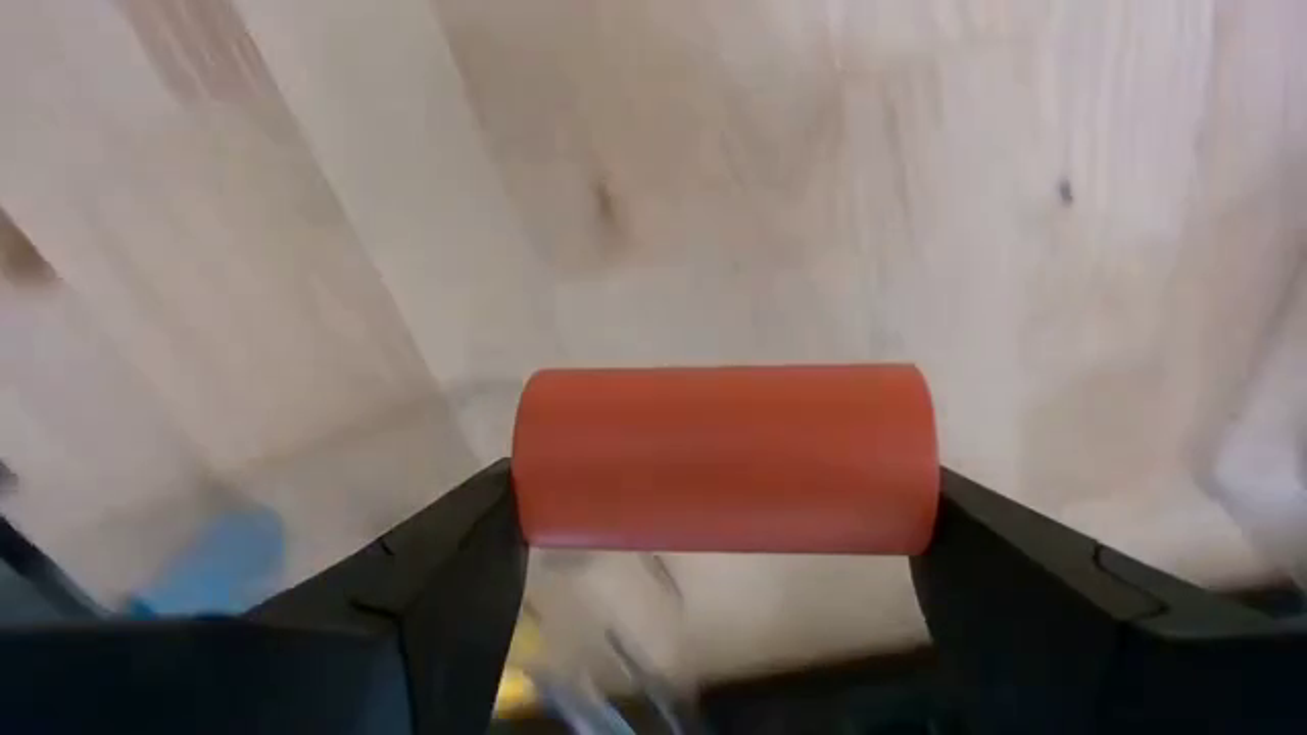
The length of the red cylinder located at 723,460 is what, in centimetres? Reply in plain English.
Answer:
The actual length of the red cylinder located at 723,460 is close to 6 centimetres.
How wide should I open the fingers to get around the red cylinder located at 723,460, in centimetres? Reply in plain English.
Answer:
The red cylinder located at 723,460 has a width of 3 centimetres.
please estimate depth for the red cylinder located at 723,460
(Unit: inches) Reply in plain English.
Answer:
In this image, the depth of the red cylinder located at 723,460 is roughly 3 inches.
